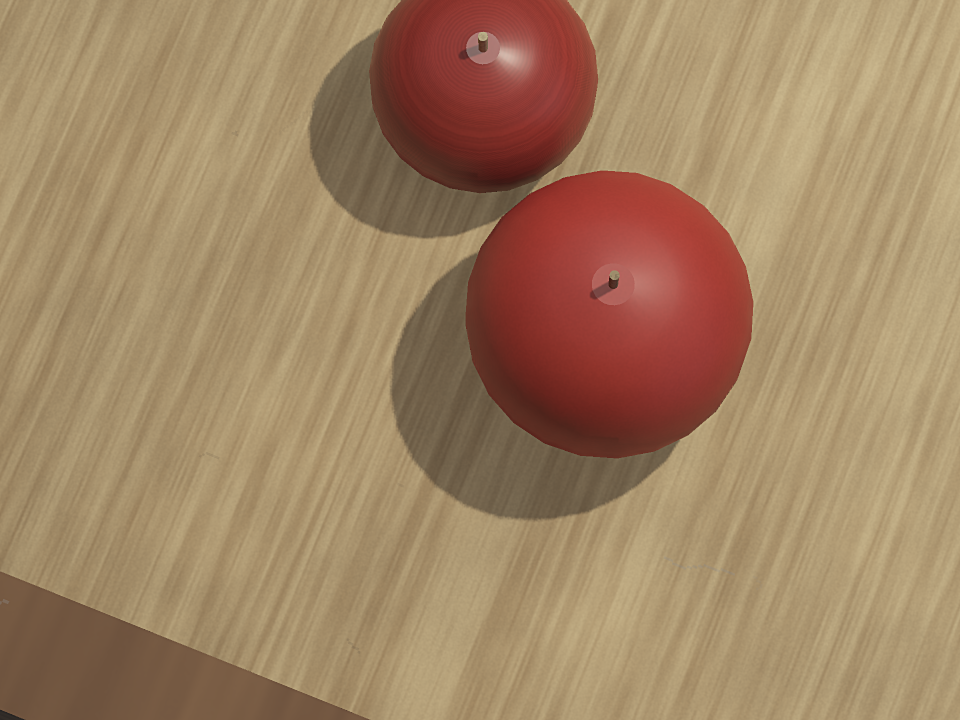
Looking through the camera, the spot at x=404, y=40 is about 87.6cm away.
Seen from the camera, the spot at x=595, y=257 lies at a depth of 84.4cm.
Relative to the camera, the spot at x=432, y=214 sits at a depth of 91.8cm.
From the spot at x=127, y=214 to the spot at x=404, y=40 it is 9.9cm.
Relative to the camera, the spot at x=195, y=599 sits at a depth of 89.6cm.
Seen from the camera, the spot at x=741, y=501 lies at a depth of 90.1cm.
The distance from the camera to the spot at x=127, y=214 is 91.8cm.
